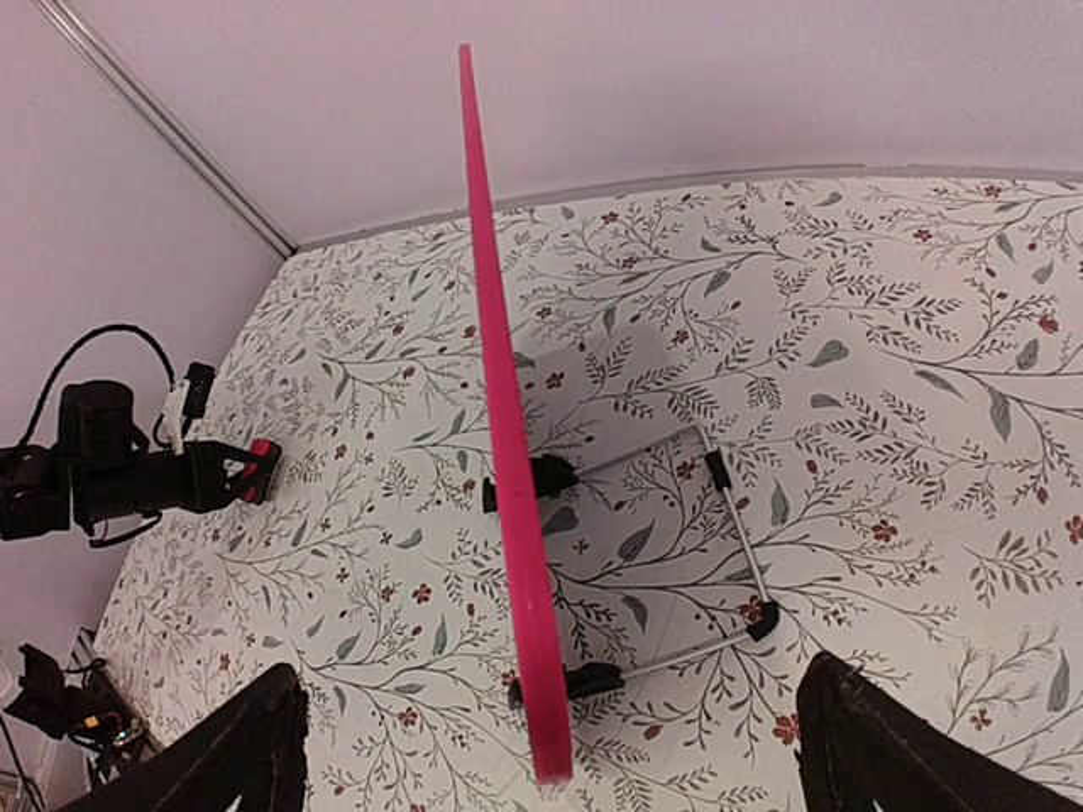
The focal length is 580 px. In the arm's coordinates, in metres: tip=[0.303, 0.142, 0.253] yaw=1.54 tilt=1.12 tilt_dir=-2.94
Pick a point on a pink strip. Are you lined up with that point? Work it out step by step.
Pink strip: pixel (525, 545)
Where the gripper would land, going straight down: (743, 728)
Offset right in the image ~ 0.005 m (measured parallel to the ground, though from here the point appears left of the landing spot)
Offset up in the image ~ 0.022 m
Image right, in the arm's axes = (cos(yaw), sin(yaw)) = (cos(1.54), sin(1.54)) = (0.031, 1.000)
Image up, in the arm's axes = (-sin(yaw), cos(yaw)) = (-1.000, 0.031)
Move = offset right * image right + offset up * image up = 0.005 * (0.031, 1.000) + 0.022 * (-1.000, 0.031) = (-0.022, 0.006) m
Target = tip + move = (0.303, 0.142) + (-0.022, 0.006) = (0.281, 0.148) m
Length of the move = sqrt((-0.022)**2 + 0.006**2) = 0.023 m
Lined up (within 0.02 m)? 0.023 >= 0.02, so no
